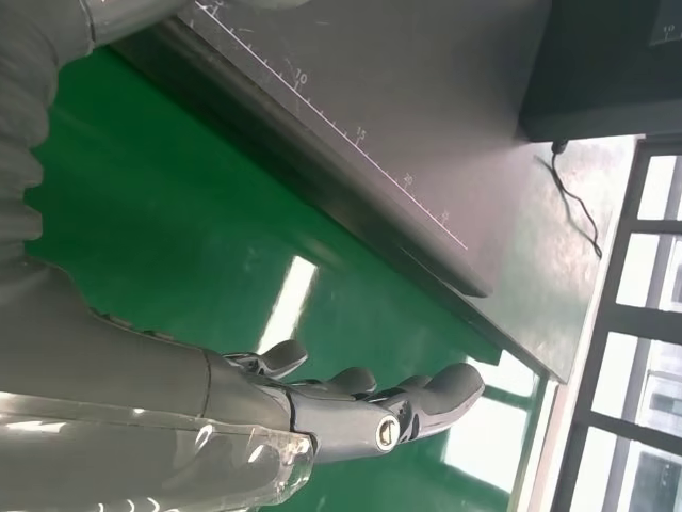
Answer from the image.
For the spot at pixel <383, 469> versus the spot at pixel <117, 309>, closer to the camera is the spot at pixel <117, 309>.
From the viewpoint of this photo, the spot at pixel <440, 357> is 18.4 inches away.
In camera coordinates, the spot at pixel <51, 193> has a depth of 8.7 inches.
The direct distance between the spot at pixel <51, 193> and the spot at pixel <383, 469> works out to 13.8 inches.
